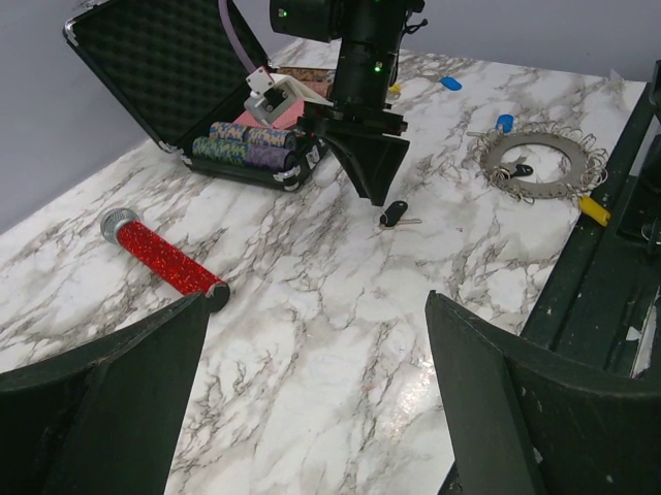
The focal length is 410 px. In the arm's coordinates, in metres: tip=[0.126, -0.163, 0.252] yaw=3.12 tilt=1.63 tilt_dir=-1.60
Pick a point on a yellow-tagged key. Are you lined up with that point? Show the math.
Yellow-tagged key: at (591, 208)
Going straight down, the gripper lands at: (377, 477)
Offset right in the picture ≈ 0.269 m
Offset up in the picture ≈ 0.268 m
Picture right, in the arm's axes = (cos(yaw), sin(yaw)) = (cos(3.12), sin(3.12)) = (-1.000, 0.022)
Picture up, in the arm's axes = (-sin(yaw), cos(yaw)) = (-0.022, -1.000)
Move = offset right · picture right + offset up · picture up = 0.269 · (-1.000, 0.022) + 0.268 · (-0.022, -1.000) = (-0.275, -0.262) m
New position = tip + move = (0.126, -0.163) + (-0.275, -0.262) = (-0.149, -0.425) m
Length of the move = √((-0.275)² + (-0.262)²) = 0.380 m
Lined up (within 0.02 m)? 0.380 ≥ 0.02, so no
